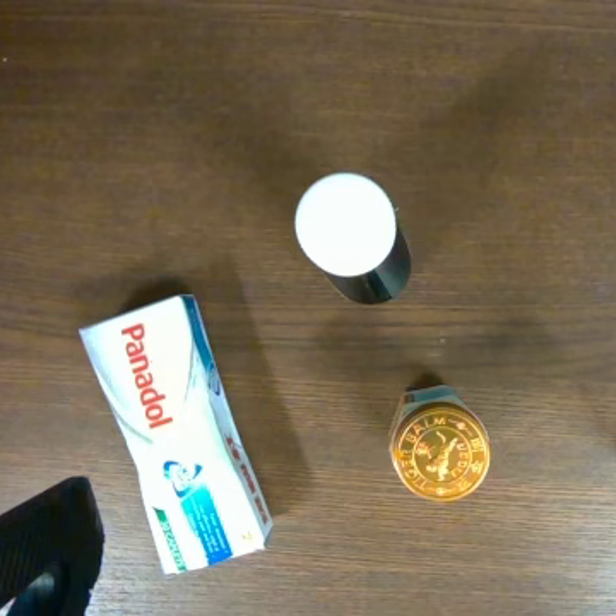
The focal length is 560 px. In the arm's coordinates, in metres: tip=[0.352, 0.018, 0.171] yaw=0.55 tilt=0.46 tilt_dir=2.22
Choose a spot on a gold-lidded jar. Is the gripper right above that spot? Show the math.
Gold-lidded jar: at (437, 435)
Spot straight below the gripper: (388, 378)
Gap right in the image ≈ 0.021 m
Gap up in the image ≈ -0.017 m
Image right, in the arm's axes = (cos(yaw), sin(yaw)) = (cos(0.55), sin(0.55)) = (0.853, 0.523)
Image up, in the arm's axes = (-sin(yaw), cos(yaw)) = (-0.523, 0.853)
Move = gap right * image right + gap up * image up = 0.021 * (0.853, 0.523) + (-0.017) * (-0.523, 0.853) = (0.027, -0.004) m
Goal = tip + move = (0.352, 0.018) + (0.027, -0.004) = (0.379, 0.014) m
Length of the move = sqrt(0.027^2 + (-0.004)^2) = 0.027 m
Lined up (within 0.02 m)? 0.027 >= 0.02, so no
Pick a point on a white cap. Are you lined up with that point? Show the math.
White cap: at (346, 223)
Spot straight below the gripper: (388, 378)
Gap right in the image ≈ -0.011 m
Gap up in the image ≈ 0.059 m
Image right, in the arm's axes = (cos(yaw), sin(yaw)) = (cos(0.55), sin(0.55)) = (0.853, 0.523)
Image up, in the arm's axes = (-sin(yaw), cos(yaw)) = (-0.523, 0.853)
Move = gap right * image right + gap up * image up = -0.011 * (0.853, 0.523) + 0.059 * (-0.523, 0.853) = (-0.040, 0.045) m
Goal = tip + move = (0.352, 0.018) + (-0.040, 0.045) = (0.312, 0.063) m
Length of the move = sqrt((-0.040)^2 + 0.045^2) = 0.060 m
Lined up (within 0.02 m)? 0.060 >= 0.02, so no
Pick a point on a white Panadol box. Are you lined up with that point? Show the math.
White Panadol box: at (149, 351)
Spot straight below the gripper: (388, 378)
Gap right in the image ≈ -0.106 m
Gap up in the image ≈ 0.015 m
Image right, in the arm's axes = (cos(yaw), sin(yaw)) = (cos(0.55), sin(0.55)) = (0.853, 0.523)
Image up, in the arm's axes = (-sin(yaw), cos(yaw)) = (-0.523, 0.853)
Move = gap right * image right + gap up * image up = -0.106 * (0.853, 0.523) + 0.015 * (-0.523, 0.853) = (-0.098, -0.043) m
Goal = tip + move = (0.352, 0.018) + (-0.098, -0.043) = (0.254, -0.025) m
Length of the move = sqrt((-0.098)^2 + (-0.043)^2) = 0.107 m
Lined up (within 0.02 m)? 0.107 >= 0.02, so no
